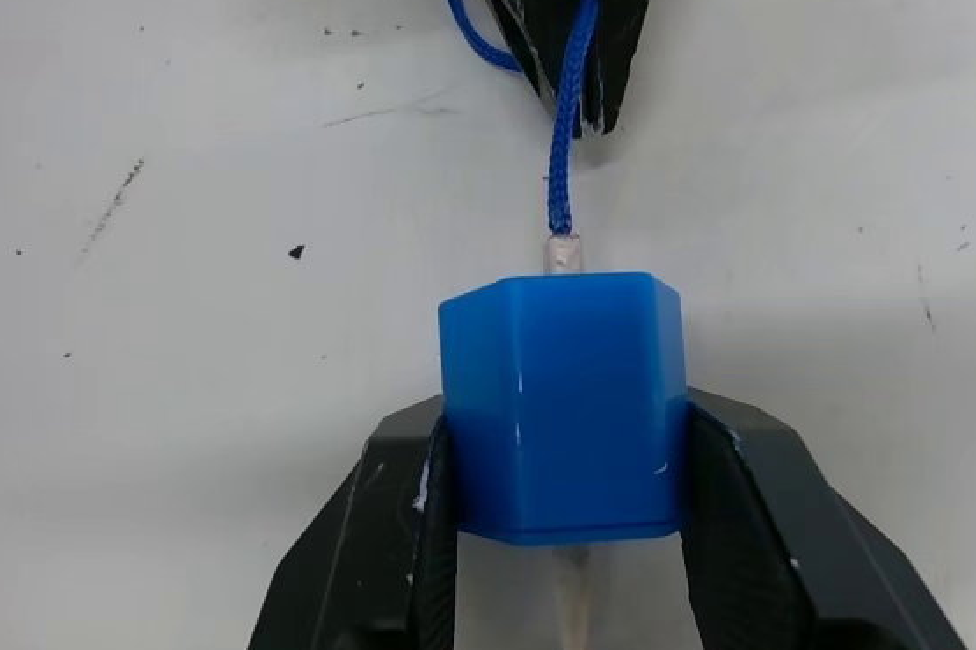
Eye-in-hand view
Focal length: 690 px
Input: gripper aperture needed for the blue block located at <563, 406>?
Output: 3.0 cm
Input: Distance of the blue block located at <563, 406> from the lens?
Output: 8.0 cm
